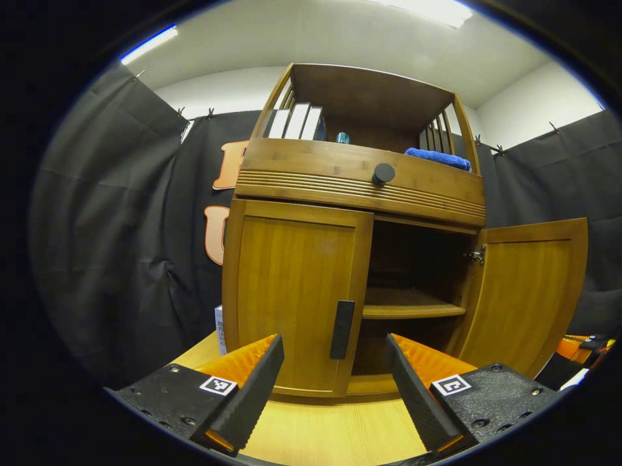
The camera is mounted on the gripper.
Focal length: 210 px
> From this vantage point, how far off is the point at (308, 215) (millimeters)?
I'd say 377 mm.
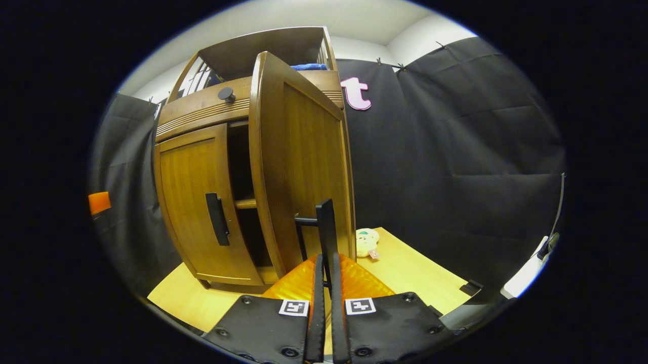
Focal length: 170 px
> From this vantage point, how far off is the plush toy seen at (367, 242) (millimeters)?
I'd say 710 mm.
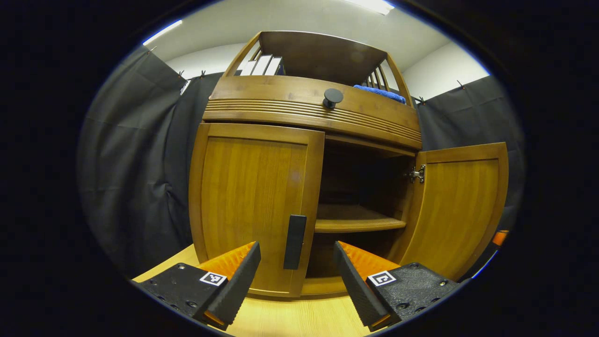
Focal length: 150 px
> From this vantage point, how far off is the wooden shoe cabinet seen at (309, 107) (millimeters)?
I'd say 291 mm.
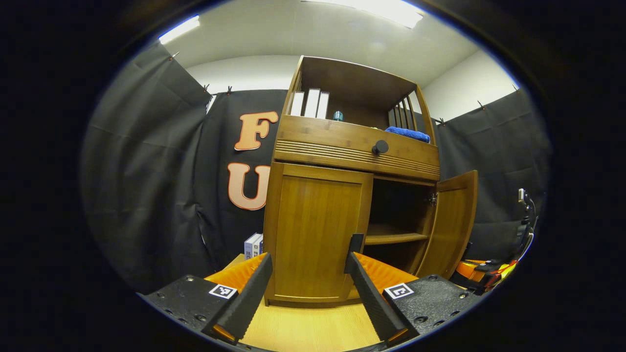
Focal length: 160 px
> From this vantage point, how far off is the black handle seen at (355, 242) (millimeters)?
I'd say 367 mm.
